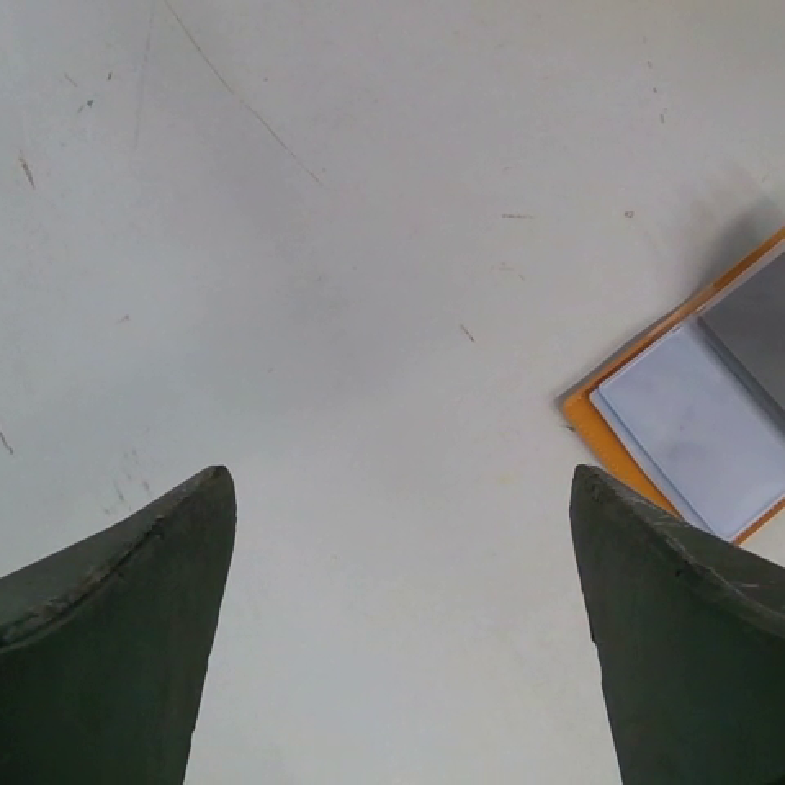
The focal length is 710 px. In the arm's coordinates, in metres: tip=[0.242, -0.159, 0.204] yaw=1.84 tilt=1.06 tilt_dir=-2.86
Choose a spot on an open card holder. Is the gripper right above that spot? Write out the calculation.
Open card holder: at (769, 375)
Spot straight below the gripper: (416, 502)
Offset right in the picture: about 0.167 m
Offset up in the picture: about 0.058 m
Picture right, in the arm's axes = (cos(yaw), sin(yaw)) = (cos(1.84), sin(1.84)) = (-0.266, 0.964)
Picture up, in the arm's axes = (-sin(yaw), cos(yaw)) = (-0.964, -0.266)
Move = offset right * picture right + offset up * picture up = 0.167 * (-0.266, 0.964) + 0.058 * (-0.964, -0.266) = (-0.100, 0.146) m
New position = tip + move = (0.242, -0.159) + (-0.100, 0.146) = (0.142, -0.013) m
Length of the move = sqrt((-0.100)^2 + 0.146^2) = 0.177 m
Lined up (within 0.02 m)? 0.177 >= 0.02, so no
